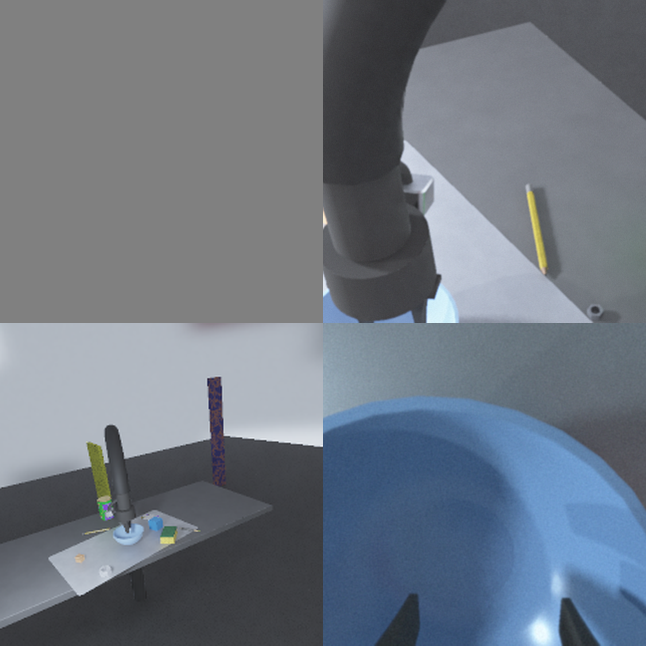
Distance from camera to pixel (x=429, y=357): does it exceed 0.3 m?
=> no
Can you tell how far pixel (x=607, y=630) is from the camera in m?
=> ~0.106 m
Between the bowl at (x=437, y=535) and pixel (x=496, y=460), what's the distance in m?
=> ~0.045 m
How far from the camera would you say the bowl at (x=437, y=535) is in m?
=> ~0.128 m
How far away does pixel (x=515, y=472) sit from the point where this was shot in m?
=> ~0.108 m
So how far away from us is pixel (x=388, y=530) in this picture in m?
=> ~0.127 m
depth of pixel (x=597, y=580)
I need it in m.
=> ~0.109 m
